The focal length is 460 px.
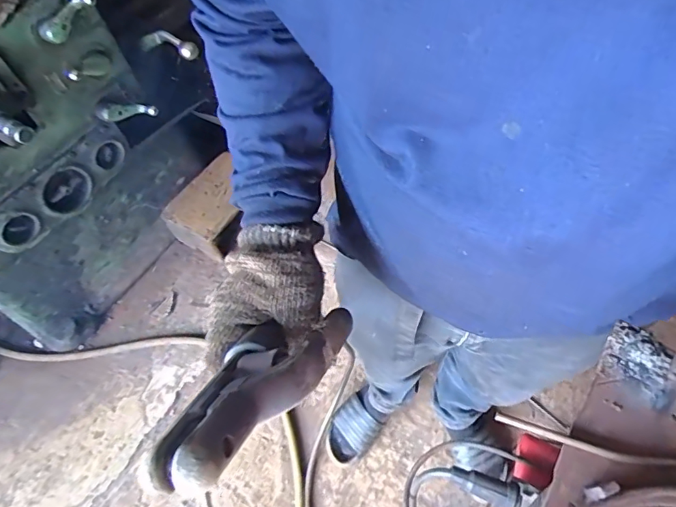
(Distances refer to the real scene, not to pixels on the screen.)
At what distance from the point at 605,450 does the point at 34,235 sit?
1.062 metres

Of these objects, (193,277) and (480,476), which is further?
(193,277)

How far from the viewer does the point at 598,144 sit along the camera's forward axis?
0.590 feet

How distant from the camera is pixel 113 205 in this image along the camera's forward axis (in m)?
1.261

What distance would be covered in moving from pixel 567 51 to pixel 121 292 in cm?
140.1

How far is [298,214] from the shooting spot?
1.252 feet

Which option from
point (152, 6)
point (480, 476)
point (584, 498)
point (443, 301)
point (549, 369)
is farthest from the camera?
point (152, 6)

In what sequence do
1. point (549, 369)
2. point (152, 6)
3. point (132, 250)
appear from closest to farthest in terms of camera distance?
1. point (549, 369)
2. point (152, 6)
3. point (132, 250)

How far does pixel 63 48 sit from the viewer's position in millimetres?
854

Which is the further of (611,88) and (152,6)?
(152,6)

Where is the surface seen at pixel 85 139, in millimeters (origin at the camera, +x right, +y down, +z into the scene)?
(-538, -250, 1004)

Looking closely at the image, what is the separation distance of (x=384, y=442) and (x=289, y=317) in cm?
85.9

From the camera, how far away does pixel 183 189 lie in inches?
53.48

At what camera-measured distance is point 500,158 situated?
0.224 meters

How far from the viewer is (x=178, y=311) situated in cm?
133.2

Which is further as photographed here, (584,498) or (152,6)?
(152,6)

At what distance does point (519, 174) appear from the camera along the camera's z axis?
21.8cm

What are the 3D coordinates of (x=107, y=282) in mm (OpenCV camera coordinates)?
(-638, 73, 1338)

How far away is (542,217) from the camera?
0.696ft

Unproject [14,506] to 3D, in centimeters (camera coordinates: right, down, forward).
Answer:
(-71.5, 55.4, 112.5)

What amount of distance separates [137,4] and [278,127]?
0.901 metres

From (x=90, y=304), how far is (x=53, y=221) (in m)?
0.376

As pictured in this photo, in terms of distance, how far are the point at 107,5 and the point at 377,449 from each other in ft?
3.691
